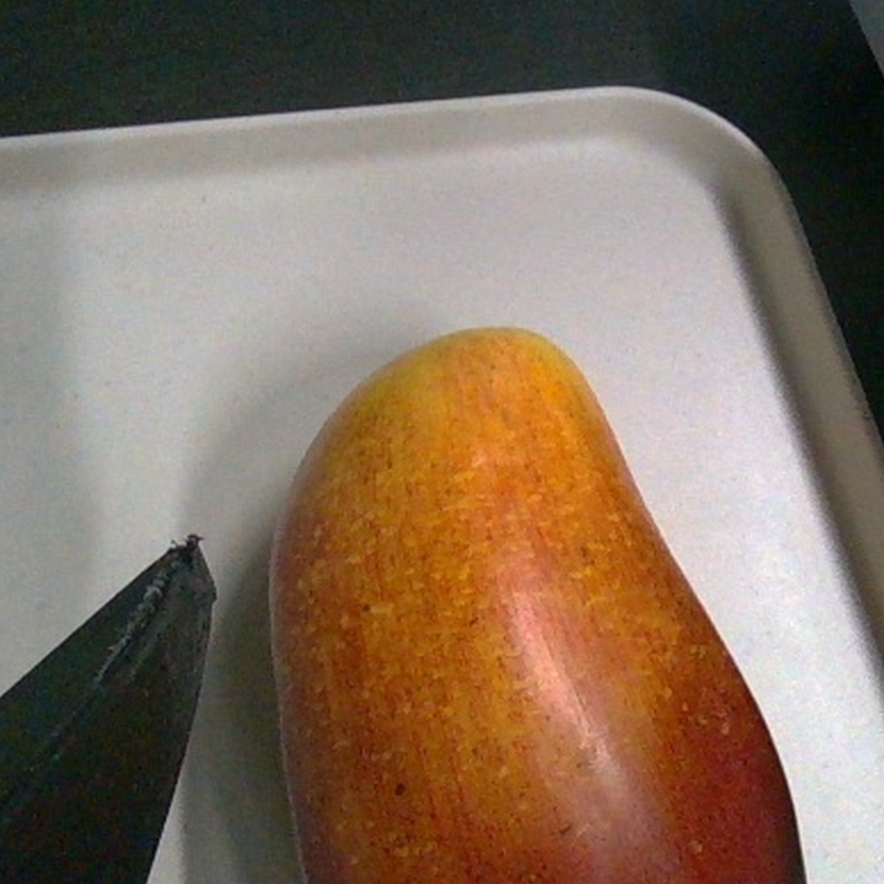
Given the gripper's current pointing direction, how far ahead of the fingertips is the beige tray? 7.9 cm
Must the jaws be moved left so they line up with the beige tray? yes
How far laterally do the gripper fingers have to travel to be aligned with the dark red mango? left by 0.6 cm
